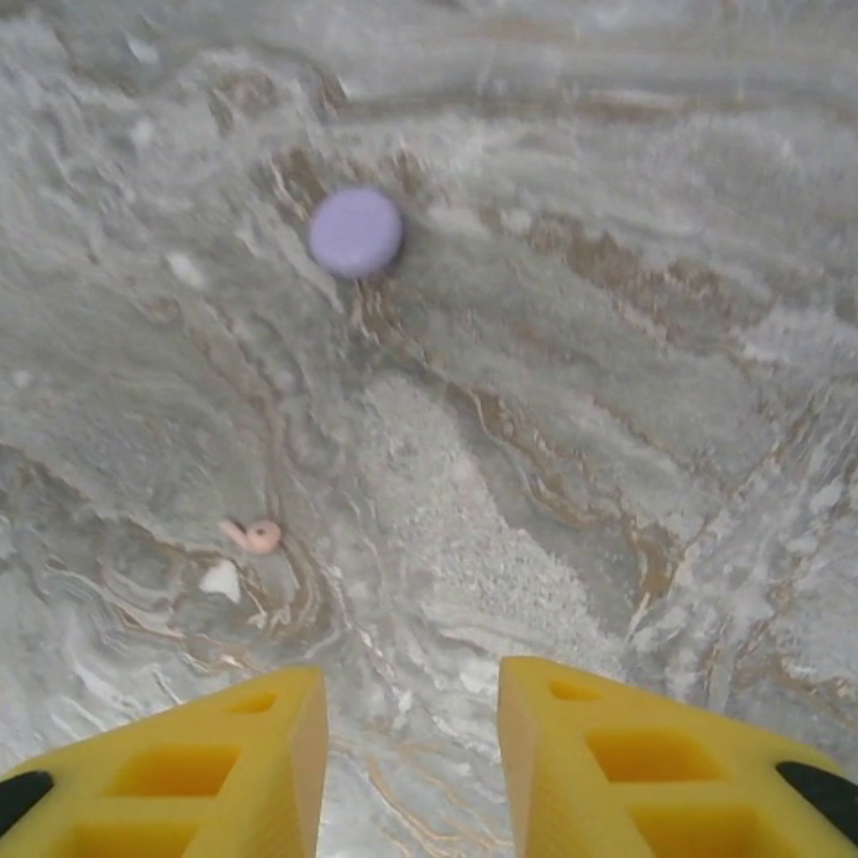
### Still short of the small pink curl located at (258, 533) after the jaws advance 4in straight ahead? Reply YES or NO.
YES.

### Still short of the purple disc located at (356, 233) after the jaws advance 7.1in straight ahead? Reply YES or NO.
YES.

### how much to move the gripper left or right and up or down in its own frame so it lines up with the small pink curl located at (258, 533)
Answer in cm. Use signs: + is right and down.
-6.8, 11.3

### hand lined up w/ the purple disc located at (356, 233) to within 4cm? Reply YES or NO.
YES.

